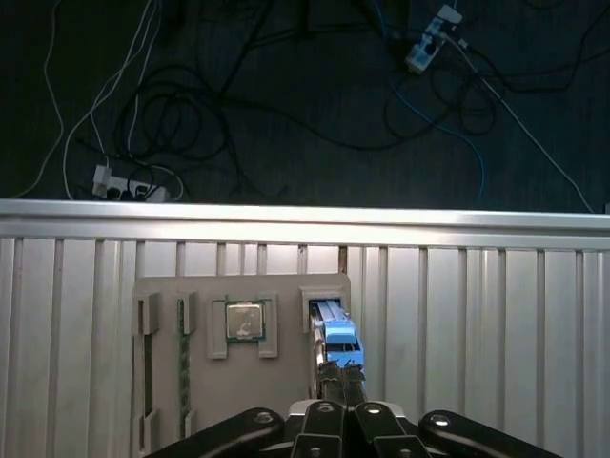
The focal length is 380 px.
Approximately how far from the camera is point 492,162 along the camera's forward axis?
47.68 inches

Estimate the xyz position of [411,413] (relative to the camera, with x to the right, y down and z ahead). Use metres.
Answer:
(0.104, 0.176, 0.366)

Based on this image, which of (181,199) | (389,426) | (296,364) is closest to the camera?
(389,426)

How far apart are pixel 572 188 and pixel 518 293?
3.559 feet

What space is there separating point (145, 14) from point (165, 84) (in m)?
0.24

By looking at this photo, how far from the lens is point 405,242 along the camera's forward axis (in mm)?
373

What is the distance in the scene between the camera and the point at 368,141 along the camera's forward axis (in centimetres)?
120.4

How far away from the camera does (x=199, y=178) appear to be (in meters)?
1.20

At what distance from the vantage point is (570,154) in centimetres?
121.9

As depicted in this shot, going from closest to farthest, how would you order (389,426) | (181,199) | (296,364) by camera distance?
(389,426), (296,364), (181,199)

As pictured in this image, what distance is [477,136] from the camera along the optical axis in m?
1.21

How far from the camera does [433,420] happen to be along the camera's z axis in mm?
108

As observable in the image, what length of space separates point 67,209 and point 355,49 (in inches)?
42.93

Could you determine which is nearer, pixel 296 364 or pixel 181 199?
pixel 296 364

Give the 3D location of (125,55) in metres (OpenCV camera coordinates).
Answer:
(-0.585, -0.579, 1.216)

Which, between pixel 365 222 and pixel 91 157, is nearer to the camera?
pixel 365 222

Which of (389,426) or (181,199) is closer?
(389,426)

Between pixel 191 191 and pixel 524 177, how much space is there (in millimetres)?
1074

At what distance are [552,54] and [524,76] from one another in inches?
4.75

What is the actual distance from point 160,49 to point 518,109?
117.9 centimetres

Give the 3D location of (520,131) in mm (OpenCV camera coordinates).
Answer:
(704, -334, 1217)

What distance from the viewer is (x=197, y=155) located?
1.20 metres

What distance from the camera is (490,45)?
1.22 meters
